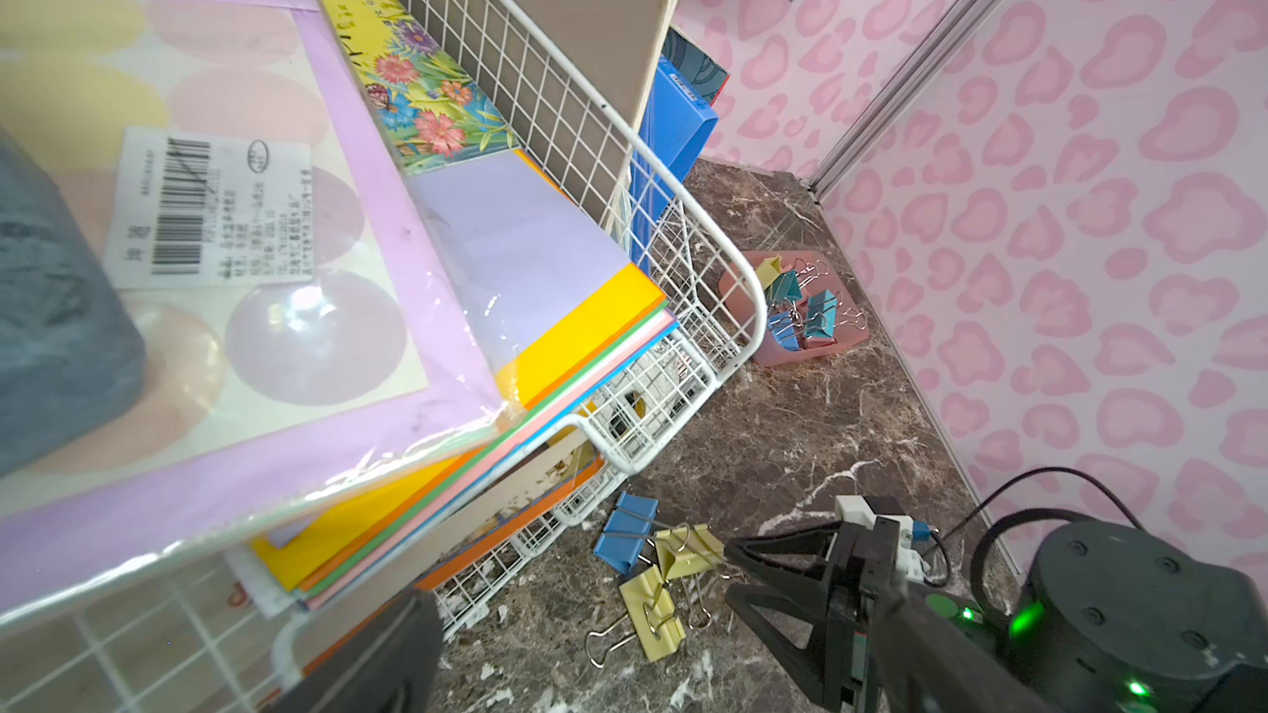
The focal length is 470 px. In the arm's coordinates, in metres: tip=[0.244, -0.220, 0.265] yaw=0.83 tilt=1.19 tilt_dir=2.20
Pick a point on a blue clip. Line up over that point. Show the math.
Blue clip: at (618, 548)
Where the gripper would land: (461, 701)
Gap right in the picture ≈ 0.086 m
Gap up in the picture ≈ 0.087 m
Picture right, in the arm's axes = (cos(yaw), sin(yaw)) = (cos(0.83), sin(0.83)) = (0.675, 0.738)
Picture up, in the arm's axes = (-sin(yaw), cos(yaw)) = (-0.738, 0.675)
Move = gap right × picture right + gap up × picture up = 0.086 × (0.675, 0.738) + 0.087 × (-0.738, 0.675) = (-0.006, 0.122) m
Goal = tip + move = (0.244, -0.220) + (-0.006, 0.122) = (0.238, -0.098) m
Distance to move = √((-0.006)² + 0.122²) = 0.122 m
Already lined up (within 0.02 m)? 0.122 ≥ 0.02, so no
